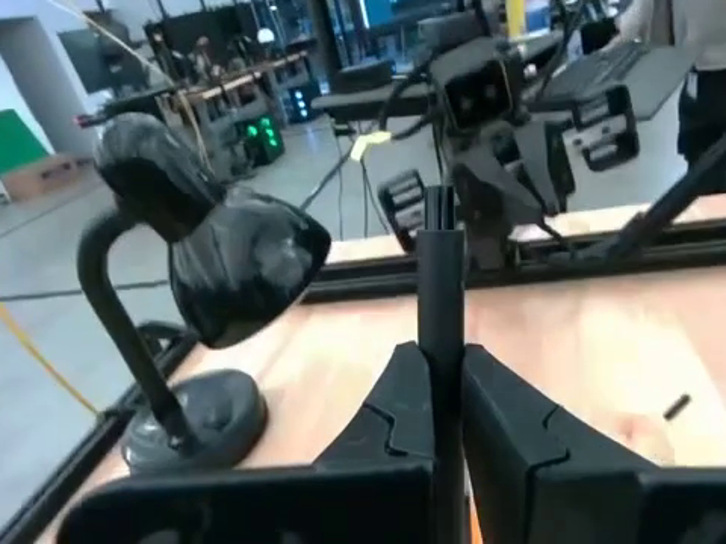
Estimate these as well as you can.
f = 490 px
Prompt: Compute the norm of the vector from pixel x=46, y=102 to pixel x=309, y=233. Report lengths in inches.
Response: 246 inches.

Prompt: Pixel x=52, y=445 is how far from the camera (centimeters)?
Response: 191 centimeters.

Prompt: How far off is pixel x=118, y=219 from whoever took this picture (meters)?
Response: 0.35 meters.

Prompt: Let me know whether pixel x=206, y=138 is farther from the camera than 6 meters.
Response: No.

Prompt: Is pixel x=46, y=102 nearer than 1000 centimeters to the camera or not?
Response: Yes.

